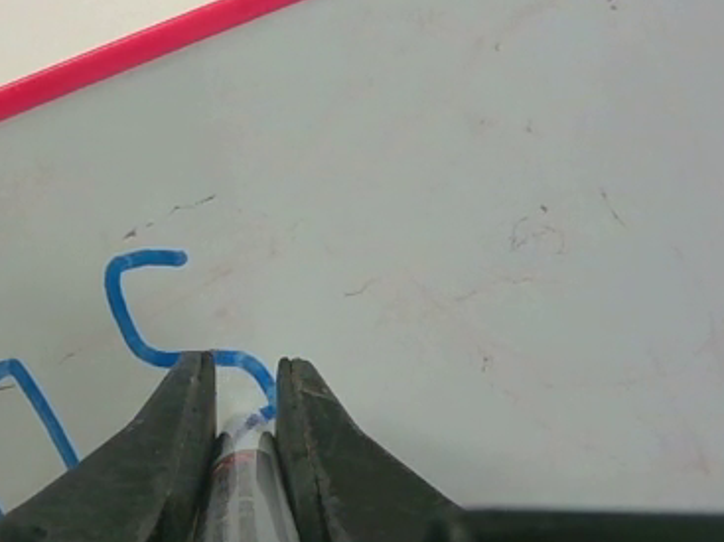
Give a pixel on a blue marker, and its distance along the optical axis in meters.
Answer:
[237,509], 0.093 meters

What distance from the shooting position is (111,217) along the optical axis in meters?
0.163

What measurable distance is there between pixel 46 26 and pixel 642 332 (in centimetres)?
61.1

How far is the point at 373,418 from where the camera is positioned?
0.178 meters

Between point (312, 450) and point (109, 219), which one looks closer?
point (312, 450)

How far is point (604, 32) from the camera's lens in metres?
0.168

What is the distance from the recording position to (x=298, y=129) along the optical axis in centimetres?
16.4

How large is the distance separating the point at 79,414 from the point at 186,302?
0.033 metres

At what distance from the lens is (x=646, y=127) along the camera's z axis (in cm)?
17.3

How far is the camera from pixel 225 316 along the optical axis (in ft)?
0.559

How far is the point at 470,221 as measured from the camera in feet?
0.567

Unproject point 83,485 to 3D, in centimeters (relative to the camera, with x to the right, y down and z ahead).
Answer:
(-2.9, 2.2, 8.6)

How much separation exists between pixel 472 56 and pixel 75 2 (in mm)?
602

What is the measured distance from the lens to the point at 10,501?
17.2 centimetres

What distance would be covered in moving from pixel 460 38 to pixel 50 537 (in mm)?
124

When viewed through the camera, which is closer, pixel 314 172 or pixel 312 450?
pixel 312 450

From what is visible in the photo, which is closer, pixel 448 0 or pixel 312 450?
pixel 312 450

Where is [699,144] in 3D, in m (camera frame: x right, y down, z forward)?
(0.065, -0.025, 0.176)
